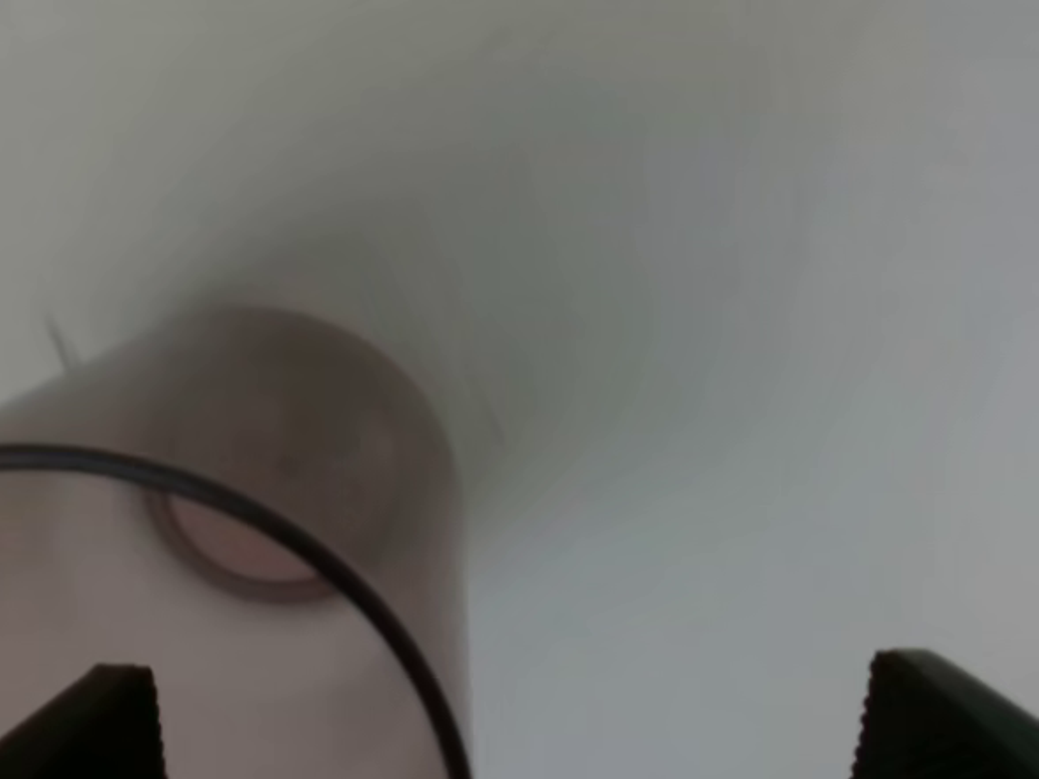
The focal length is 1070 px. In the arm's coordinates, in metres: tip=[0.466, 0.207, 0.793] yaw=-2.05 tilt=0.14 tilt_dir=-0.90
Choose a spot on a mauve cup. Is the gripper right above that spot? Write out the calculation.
Mauve cup: at (46, 574)
Going straight down, the gripper lands at: (480, 506)
Offset right in the image ≈ -0.073 m
Offset up in the image ≈ -0.010 m
Image right, in the arm's axes = (cos(yaw), sin(yaw)) = (cos(-2.05), sin(-2.05)) = (-0.461, -0.887)
Image up, in the arm's axes = (-sin(yaw), cos(yaw)) = (0.887, -0.461)
Move = offset right × image right + offset up × image up = -0.073 × (-0.461, -0.887) + (-0.010) × (0.887, -0.461) = (0.025, 0.069) m
Target = tip + move = (0.466, 0.207) + (0.025, 0.069) = (0.491, 0.276) m
Distance to move = √(0.025² + 0.069²) = 0.073 m
Lined up (within 0.02 m)? 0.073 ≥ 0.02, so no
